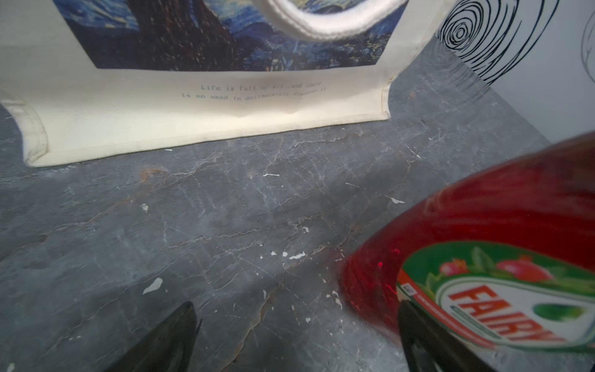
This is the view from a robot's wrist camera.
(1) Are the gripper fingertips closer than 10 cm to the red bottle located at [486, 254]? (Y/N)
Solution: Y
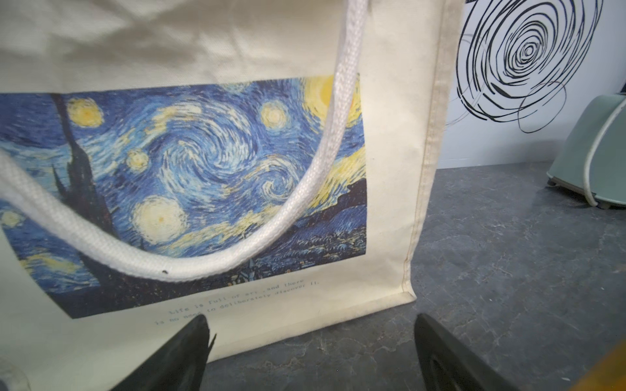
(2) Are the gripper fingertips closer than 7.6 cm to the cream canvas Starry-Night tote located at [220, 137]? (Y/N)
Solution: N
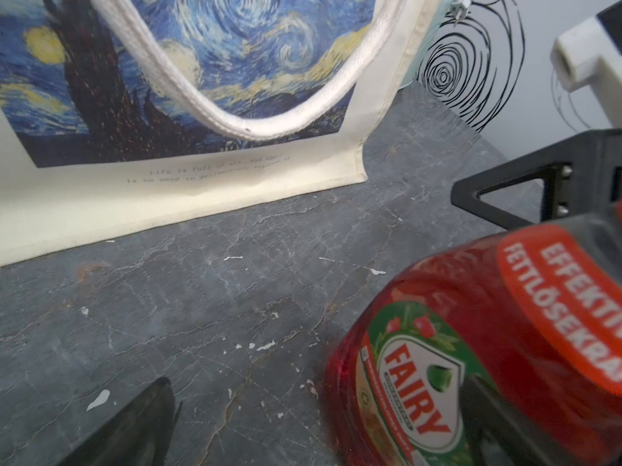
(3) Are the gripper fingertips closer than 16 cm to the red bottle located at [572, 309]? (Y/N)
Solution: Y
